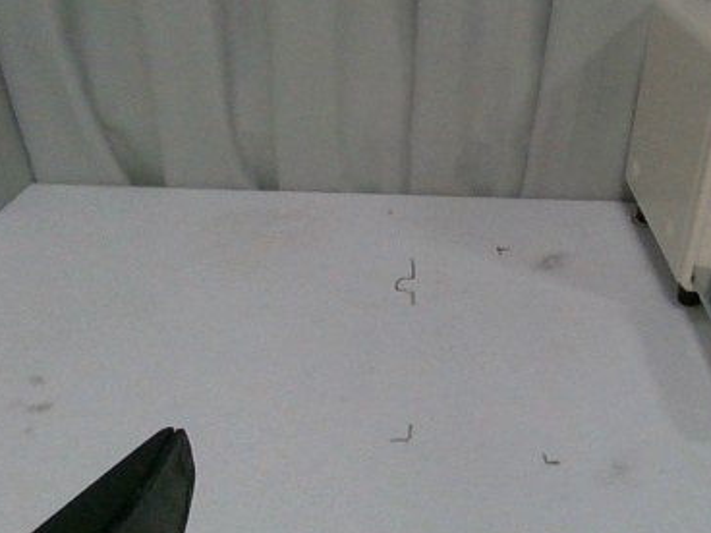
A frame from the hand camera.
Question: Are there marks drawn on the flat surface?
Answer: Yes, there are some marks drawn on it.

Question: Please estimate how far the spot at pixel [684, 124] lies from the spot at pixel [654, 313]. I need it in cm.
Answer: 14.2 cm

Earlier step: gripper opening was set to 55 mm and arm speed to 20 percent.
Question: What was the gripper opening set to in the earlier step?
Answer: 55 mm

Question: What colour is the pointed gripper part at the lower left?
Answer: The pointed gripper part is black.

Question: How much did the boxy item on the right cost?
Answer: Can't tell from the photo.

